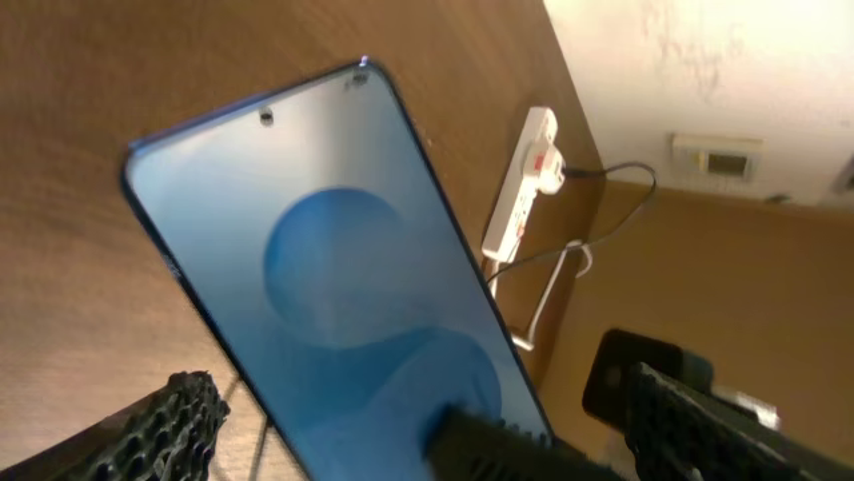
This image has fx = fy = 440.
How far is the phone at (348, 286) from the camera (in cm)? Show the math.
Physical size ≈ 7.4 cm
Edge pixels: (223, 345), (461, 234)
Apparent size = √((461 − 223)² + (345 − 234)²) = 263 px
Depth = focal length × physical size ÷ apparent size = 440 × 7.4 ÷ 263 = 12.4 cm
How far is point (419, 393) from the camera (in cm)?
13.0
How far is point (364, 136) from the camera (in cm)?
12.2
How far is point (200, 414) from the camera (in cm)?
9.0
